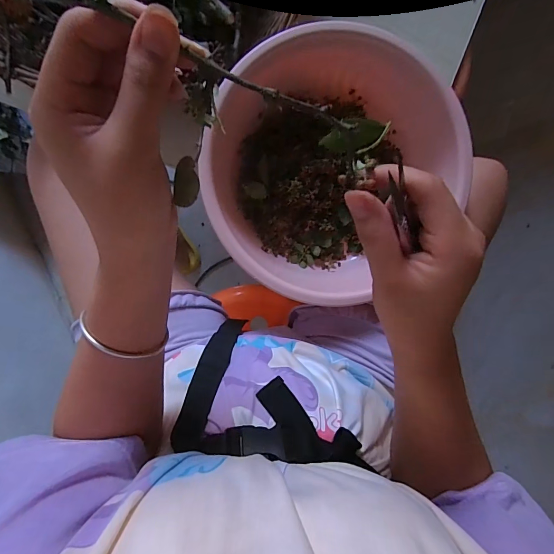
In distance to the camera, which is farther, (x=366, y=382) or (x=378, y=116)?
(x=378, y=116)

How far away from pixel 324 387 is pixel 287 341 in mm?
78

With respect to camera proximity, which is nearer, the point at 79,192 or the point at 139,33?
the point at 139,33

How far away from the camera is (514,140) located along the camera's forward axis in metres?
0.801

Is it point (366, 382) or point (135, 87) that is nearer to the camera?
point (135, 87)

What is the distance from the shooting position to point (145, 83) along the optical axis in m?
0.151

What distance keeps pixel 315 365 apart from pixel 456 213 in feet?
0.896

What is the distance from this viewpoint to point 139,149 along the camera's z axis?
0.163 m

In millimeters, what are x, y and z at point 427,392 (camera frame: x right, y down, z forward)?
(110, 84, 260)

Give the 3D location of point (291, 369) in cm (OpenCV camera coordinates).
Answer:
(1.6, 10.1, 38.8)

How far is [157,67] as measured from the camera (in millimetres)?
151

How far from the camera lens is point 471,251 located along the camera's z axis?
0.184 meters

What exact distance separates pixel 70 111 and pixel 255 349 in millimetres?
307

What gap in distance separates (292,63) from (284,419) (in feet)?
1.414

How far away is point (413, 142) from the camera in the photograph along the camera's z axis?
1.611 ft

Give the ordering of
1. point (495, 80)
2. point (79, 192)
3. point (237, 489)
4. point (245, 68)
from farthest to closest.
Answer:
point (495, 80) → point (245, 68) → point (237, 489) → point (79, 192)

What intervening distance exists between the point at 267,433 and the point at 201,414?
6.6cm

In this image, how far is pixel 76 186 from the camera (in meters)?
0.176

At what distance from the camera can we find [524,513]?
29.5cm

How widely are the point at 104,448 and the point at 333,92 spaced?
1.640 feet

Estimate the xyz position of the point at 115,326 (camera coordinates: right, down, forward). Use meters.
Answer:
(-0.109, 0.034, 0.241)

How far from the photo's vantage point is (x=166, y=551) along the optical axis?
184 millimetres

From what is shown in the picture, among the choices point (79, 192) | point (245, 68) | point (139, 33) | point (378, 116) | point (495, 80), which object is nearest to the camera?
point (139, 33)
